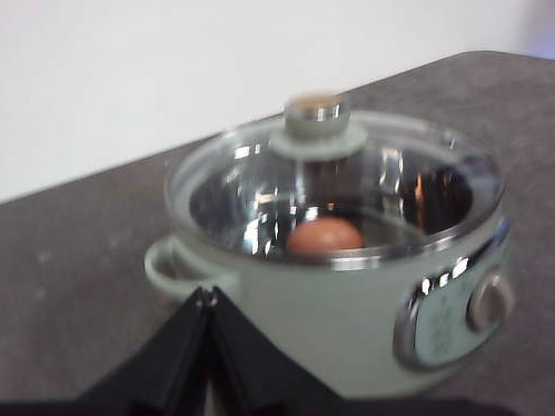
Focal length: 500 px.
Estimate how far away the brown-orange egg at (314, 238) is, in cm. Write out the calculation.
Physical span ~ 5.8 cm
Endpoints: (287, 245), (357, 228)
Apparent span = sqrt((357 - 287)**2 + (245 - 228)**2) = 72 px
Distance = focal length * physical span / apparent span = 500 * 5.8 / 72 = 40.3 cm
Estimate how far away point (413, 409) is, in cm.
5.6
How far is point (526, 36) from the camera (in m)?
1.151
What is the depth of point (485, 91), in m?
0.840
